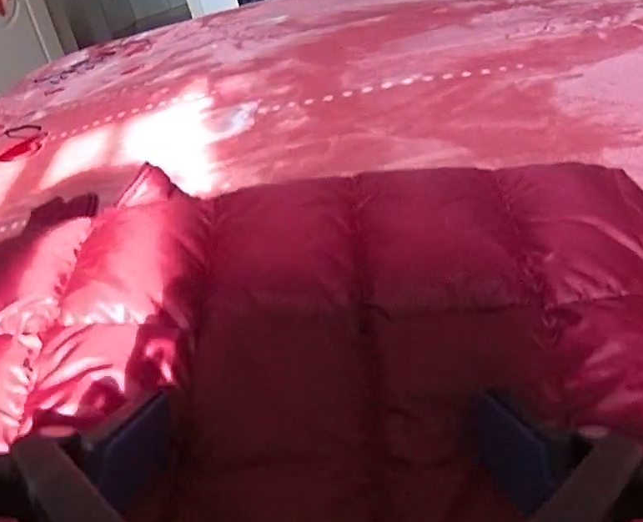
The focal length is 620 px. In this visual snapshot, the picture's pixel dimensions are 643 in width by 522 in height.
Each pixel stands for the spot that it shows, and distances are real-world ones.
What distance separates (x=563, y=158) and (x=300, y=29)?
1.864 feet

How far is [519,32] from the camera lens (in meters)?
0.56

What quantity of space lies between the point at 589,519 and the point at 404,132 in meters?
0.37

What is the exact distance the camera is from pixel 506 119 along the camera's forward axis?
398mm

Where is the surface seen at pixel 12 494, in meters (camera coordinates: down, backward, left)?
(0.035, -0.080, 0.046)

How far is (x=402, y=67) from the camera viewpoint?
540mm

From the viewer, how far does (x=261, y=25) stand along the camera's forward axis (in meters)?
0.94

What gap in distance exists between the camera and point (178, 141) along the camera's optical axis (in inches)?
20.52

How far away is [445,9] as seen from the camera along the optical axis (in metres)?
0.73

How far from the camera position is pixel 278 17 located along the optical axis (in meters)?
0.96

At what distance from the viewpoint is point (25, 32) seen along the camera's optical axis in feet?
7.92

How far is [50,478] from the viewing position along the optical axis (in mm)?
77

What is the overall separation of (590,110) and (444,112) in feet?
0.34

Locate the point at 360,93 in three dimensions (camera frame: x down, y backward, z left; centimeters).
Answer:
(-13.8, -50.4, -3.2)

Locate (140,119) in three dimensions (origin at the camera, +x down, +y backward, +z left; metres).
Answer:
(-0.148, -0.623, 0.190)
